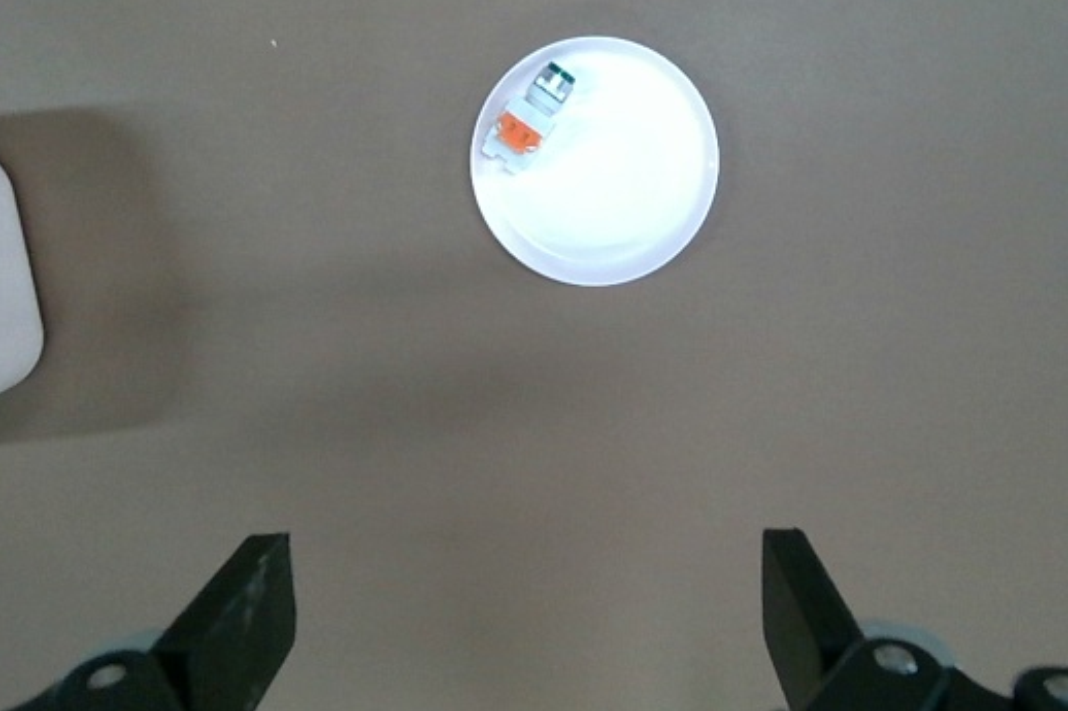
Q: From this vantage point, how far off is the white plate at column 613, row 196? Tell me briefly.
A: The camera is separated from the white plate at column 613, row 196 by 0.608 m.
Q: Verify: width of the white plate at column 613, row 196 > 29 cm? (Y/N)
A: N
